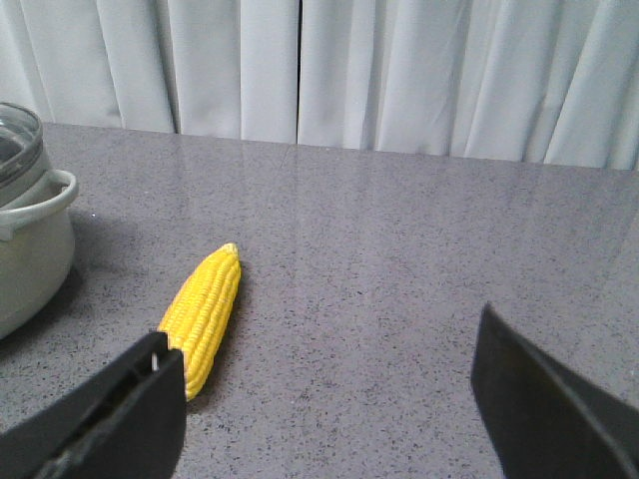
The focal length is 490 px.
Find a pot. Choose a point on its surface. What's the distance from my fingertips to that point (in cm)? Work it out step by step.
Where the fingertips would meet: pixel (329, 362), depth ≈ 11.7 cm
Pot: pixel (36, 192), depth ≈ 37.8 cm
Forward = object depth - fingertip depth = 37.8 - 11.7 = 26.1 cm
Right of the fingertips ≈ -21.7 cm
Down from the fingertips ≈ -5.9 cm
Distance = √(forward² + right² + down²) = √(26.1² + (-21.7)² + (-5.9)²) = 34.5 cm
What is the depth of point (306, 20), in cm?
69.0
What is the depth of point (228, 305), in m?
0.412
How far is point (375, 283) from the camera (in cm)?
49.6
